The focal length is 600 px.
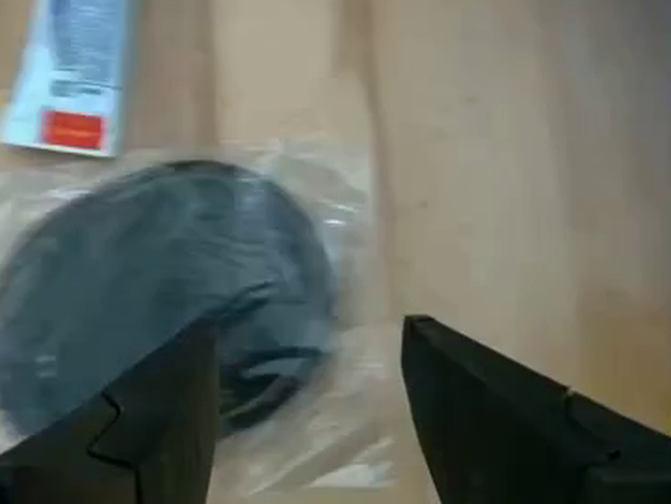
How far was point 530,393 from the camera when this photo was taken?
0.08 metres

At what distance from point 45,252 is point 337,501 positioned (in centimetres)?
10.4

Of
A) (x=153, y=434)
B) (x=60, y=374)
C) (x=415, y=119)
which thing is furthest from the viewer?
(x=415, y=119)

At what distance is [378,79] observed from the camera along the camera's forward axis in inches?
6.97

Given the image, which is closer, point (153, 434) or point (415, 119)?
point (153, 434)

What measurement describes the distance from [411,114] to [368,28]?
0.03 meters

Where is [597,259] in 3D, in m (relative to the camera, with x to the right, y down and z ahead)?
(0.068, 0.002, 0.171)

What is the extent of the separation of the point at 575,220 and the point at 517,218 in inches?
0.59

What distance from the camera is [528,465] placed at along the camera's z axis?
7.1cm

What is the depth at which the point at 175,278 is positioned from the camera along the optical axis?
0.516ft

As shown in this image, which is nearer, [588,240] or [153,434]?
[153,434]

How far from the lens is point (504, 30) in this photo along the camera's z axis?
0.593 ft

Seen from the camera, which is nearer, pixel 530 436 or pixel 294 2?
pixel 530 436

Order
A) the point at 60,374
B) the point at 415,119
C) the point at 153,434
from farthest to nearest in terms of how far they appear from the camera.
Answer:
the point at 415,119 > the point at 60,374 > the point at 153,434

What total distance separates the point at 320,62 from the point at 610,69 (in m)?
0.08

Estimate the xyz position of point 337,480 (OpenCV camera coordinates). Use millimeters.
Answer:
(0, 59, 159)

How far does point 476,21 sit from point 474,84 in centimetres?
2.0

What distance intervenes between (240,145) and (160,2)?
54 millimetres

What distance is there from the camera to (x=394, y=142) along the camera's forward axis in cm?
17.4

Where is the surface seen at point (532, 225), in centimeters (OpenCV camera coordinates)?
(5.2, -0.7, 17.2)

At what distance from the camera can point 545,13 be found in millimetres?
182

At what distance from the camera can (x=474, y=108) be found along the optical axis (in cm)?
17.7

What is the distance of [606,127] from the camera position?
6.96 inches
